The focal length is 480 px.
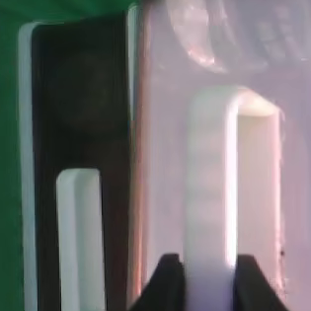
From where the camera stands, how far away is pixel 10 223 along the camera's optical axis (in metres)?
0.343

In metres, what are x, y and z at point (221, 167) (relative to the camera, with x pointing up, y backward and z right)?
(-0.003, -0.104, 0.014)

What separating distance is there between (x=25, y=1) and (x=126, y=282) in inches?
8.63

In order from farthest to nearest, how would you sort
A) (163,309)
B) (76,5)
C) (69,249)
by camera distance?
(76,5)
(69,249)
(163,309)

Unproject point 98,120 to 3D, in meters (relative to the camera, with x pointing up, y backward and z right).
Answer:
(0.024, -0.334, -0.038)

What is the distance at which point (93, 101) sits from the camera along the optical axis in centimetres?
33.7

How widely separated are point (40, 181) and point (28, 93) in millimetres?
63

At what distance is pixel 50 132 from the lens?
349 millimetres

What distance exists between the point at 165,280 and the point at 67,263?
8.20 inches

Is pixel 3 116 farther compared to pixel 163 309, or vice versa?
pixel 3 116

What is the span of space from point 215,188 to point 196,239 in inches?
0.46

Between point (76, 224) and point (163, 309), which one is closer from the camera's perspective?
point (163, 309)

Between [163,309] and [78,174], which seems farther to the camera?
[78,174]

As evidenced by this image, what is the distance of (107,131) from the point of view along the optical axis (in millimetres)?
329

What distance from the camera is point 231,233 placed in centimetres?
10.1

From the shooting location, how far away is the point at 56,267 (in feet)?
1.103

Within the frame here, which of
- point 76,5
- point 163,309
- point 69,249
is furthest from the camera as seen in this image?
point 76,5

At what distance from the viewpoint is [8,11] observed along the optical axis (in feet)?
1.176

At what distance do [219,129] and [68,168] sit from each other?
0.805ft

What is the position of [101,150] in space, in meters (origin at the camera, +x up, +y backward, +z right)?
(0.003, -0.330, -0.036)

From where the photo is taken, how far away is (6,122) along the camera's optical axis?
1.139 feet

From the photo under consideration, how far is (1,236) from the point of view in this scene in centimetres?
33.7
